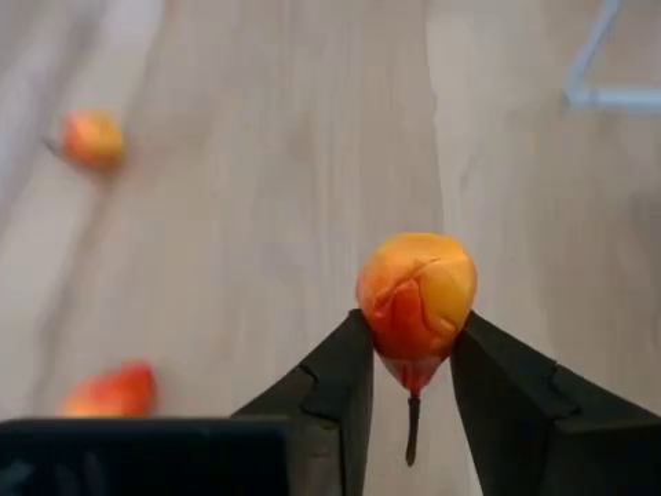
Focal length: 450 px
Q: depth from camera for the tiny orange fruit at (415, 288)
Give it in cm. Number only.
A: 8.6
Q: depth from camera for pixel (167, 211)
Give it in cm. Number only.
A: 25.1
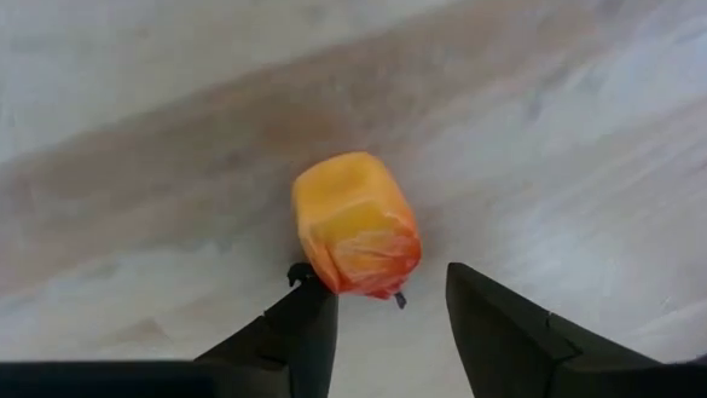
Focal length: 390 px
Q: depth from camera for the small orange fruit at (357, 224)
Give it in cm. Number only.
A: 7.6
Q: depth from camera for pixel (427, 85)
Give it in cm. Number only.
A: 8.8
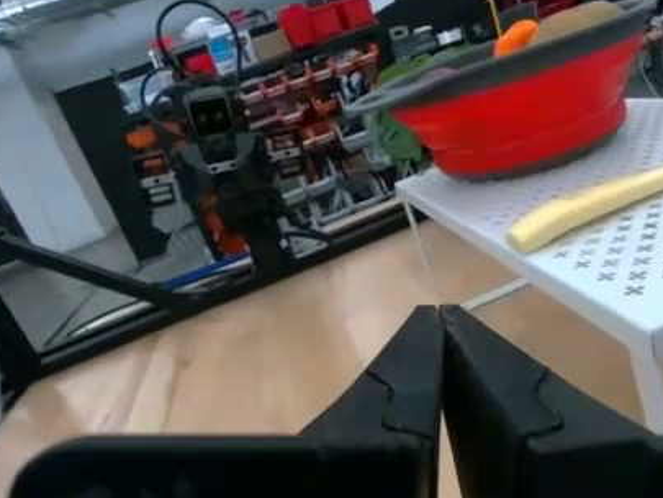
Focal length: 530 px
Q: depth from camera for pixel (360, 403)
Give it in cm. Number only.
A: 6.5
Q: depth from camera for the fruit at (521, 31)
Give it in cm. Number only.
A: 36.9
